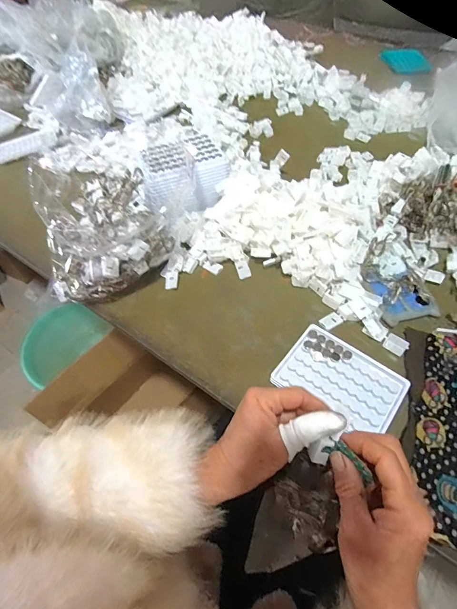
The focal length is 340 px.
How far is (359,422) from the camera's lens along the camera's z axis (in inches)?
14.48

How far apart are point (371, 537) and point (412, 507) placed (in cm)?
3.7

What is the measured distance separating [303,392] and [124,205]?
1.159 ft

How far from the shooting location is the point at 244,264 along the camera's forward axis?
1.684 ft

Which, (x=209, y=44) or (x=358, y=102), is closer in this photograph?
(x=358, y=102)

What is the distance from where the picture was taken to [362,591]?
0.243 m

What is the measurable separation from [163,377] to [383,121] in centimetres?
93.8

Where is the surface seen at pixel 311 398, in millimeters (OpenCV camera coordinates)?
(75, 86, 314)

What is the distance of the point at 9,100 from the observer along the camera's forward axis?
84.6cm

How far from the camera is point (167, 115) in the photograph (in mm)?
794

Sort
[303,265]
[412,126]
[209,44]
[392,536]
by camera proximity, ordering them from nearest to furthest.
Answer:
[392,536], [303,265], [412,126], [209,44]

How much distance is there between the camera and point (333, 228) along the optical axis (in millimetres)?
499

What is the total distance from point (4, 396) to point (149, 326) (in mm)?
1112

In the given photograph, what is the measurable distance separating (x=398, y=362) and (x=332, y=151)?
18.11 inches

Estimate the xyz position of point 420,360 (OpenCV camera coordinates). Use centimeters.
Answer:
(23.2, 6.8, 41.6)

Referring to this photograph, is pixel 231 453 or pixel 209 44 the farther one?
pixel 209 44

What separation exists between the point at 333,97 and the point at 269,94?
160 millimetres

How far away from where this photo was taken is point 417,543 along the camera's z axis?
0.238m

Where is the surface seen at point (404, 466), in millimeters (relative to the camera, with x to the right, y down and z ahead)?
(138, 127, 270)

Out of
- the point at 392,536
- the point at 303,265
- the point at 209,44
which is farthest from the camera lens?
the point at 209,44

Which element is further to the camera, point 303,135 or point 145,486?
point 303,135

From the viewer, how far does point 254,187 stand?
0.531 metres

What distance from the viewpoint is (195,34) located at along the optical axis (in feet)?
3.188
